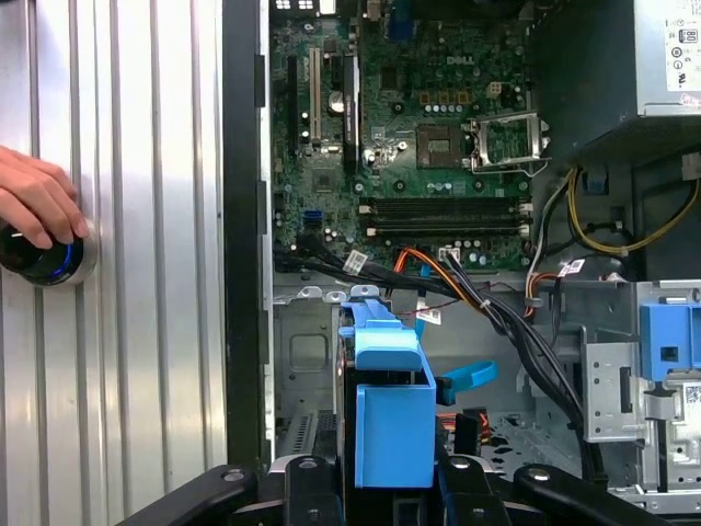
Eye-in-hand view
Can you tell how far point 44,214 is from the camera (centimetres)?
36.9
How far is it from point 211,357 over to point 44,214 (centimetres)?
19.2
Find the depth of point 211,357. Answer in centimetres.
41.9
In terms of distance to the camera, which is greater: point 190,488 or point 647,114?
point 647,114
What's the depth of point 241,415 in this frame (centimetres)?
24.7
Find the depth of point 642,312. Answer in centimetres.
26.4
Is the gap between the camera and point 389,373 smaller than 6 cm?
no
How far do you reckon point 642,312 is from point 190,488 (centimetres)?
27.3
